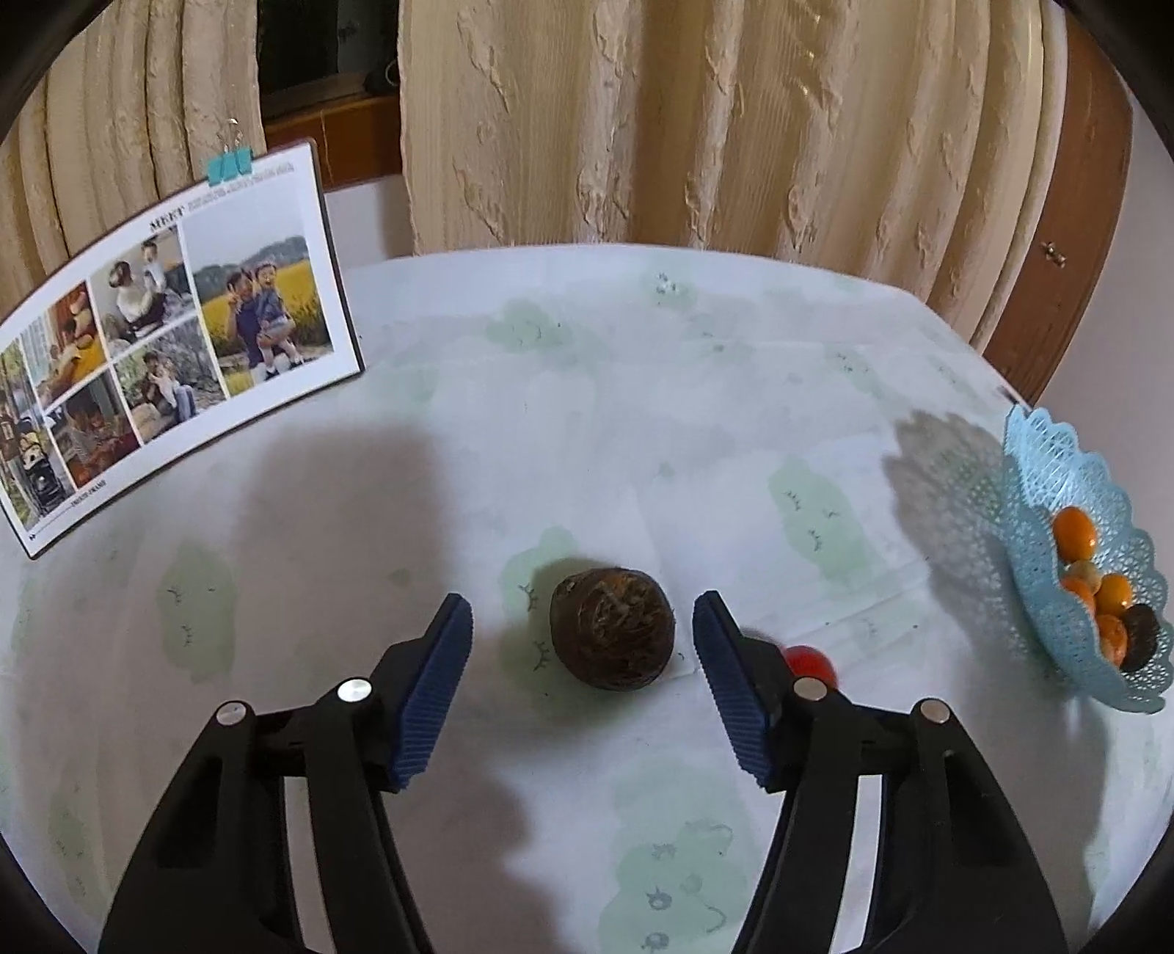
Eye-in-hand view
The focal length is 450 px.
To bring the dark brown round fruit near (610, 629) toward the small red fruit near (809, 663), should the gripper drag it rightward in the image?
yes

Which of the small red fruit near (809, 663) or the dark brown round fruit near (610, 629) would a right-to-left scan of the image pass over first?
the small red fruit

